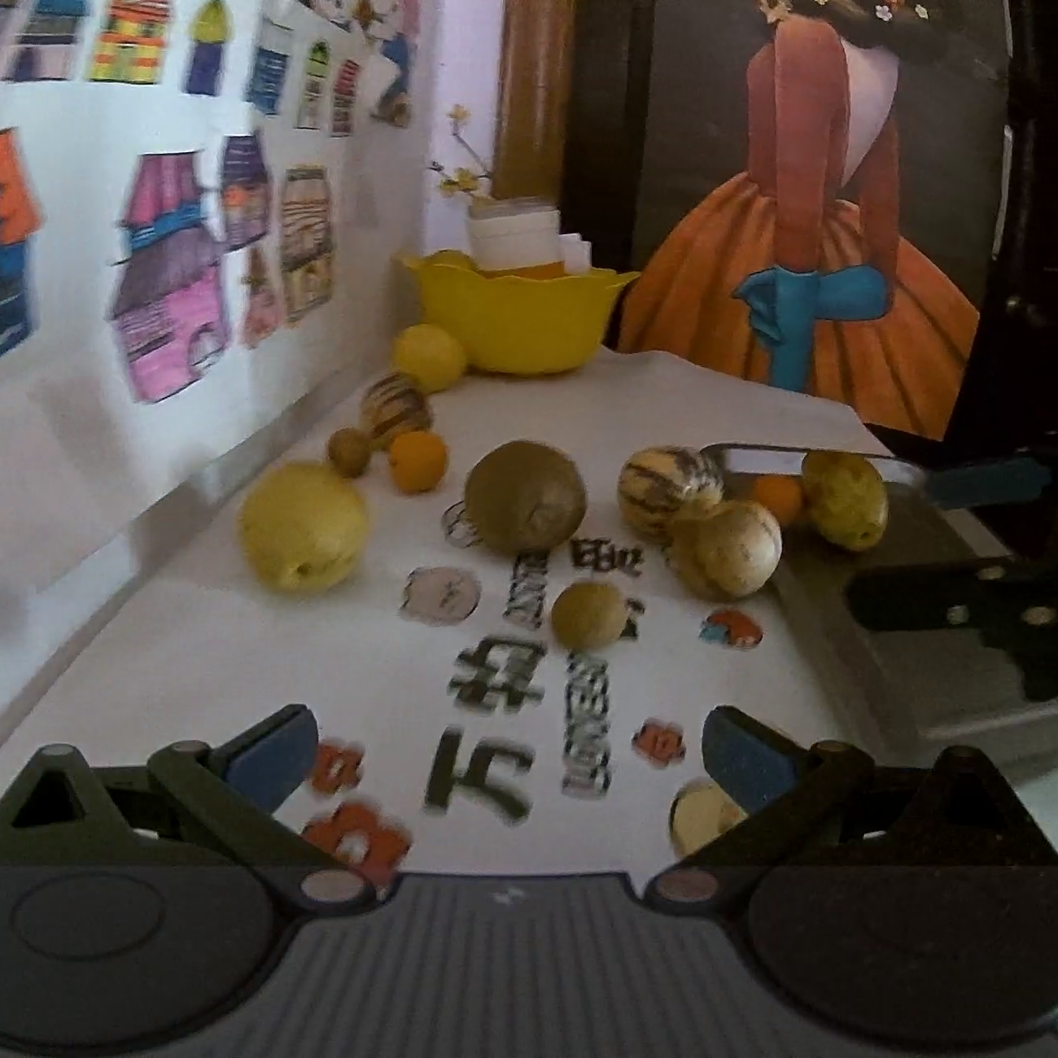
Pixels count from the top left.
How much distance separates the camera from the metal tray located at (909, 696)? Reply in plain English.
Depth: 22.0 cm.
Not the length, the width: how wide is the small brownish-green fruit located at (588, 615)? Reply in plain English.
Something like 3.0 cm.
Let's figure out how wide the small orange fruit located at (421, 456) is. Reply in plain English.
Around 3.2 cm, I'd say.
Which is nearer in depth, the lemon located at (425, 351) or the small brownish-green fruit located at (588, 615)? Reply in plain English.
The small brownish-green fruit is closer to the camera.
